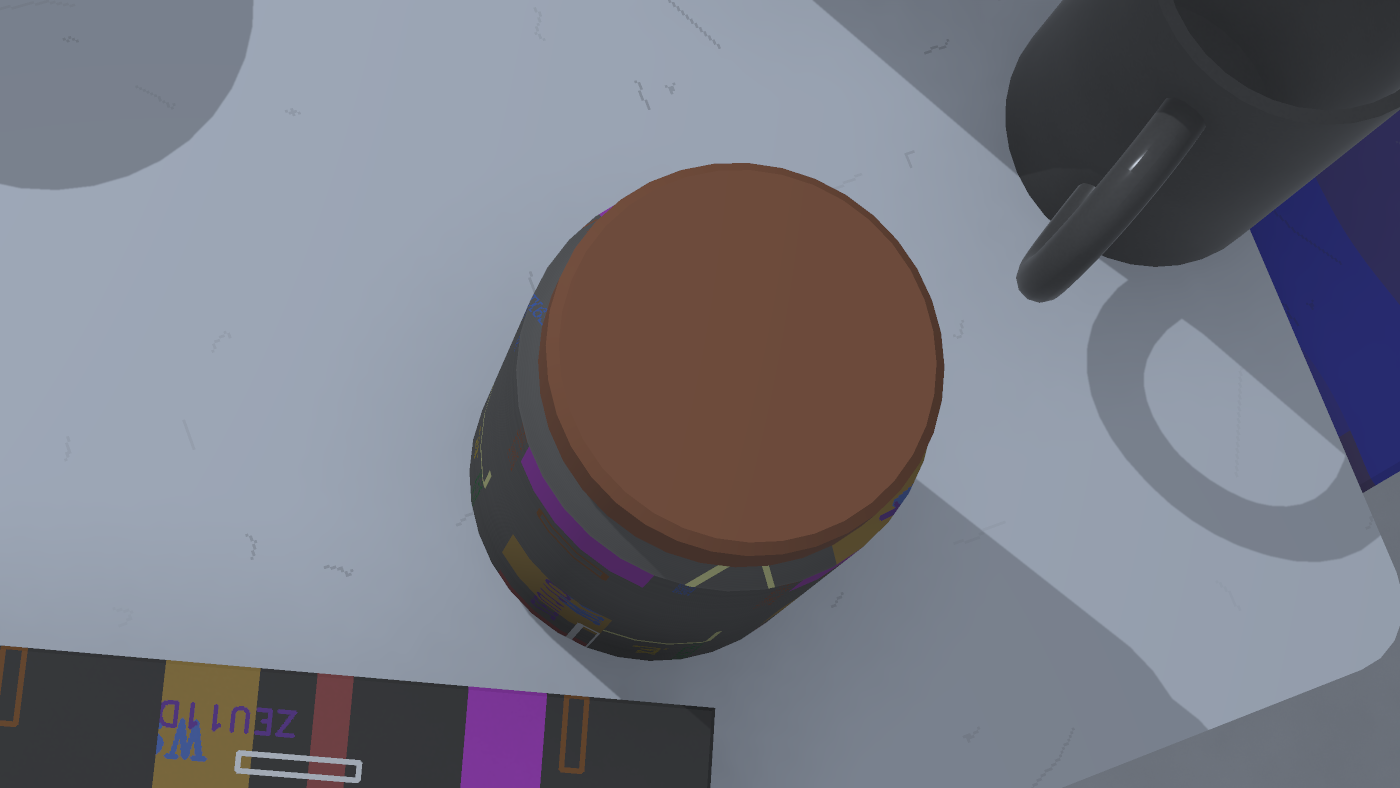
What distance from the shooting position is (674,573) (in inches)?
19.11

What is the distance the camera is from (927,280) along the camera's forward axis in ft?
1.995

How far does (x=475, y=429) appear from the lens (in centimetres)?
58.2

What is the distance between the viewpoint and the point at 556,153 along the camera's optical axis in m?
0.600

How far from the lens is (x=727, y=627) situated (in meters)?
0.534

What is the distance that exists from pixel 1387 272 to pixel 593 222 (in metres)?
0.221

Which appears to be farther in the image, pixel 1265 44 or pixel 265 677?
pixel 1265 44

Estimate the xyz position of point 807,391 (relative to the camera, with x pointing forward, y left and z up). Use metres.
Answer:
(0.478, -0.019, 0.000)

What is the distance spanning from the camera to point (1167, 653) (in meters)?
0.597

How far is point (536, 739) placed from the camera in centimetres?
53.2

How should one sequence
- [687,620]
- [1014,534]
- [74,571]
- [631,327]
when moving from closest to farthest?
[631,327], [687,620], [74,571], [1014,534]

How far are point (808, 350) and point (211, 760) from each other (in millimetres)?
142

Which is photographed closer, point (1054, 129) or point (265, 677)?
point (265, 677)

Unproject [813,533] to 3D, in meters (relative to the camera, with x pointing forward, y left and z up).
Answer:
(0.472, -0.020, -0.024)

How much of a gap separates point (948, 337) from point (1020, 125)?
0.050m

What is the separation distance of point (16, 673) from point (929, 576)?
19.4cm

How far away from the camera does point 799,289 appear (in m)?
0.482

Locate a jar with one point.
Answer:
[705, 410]
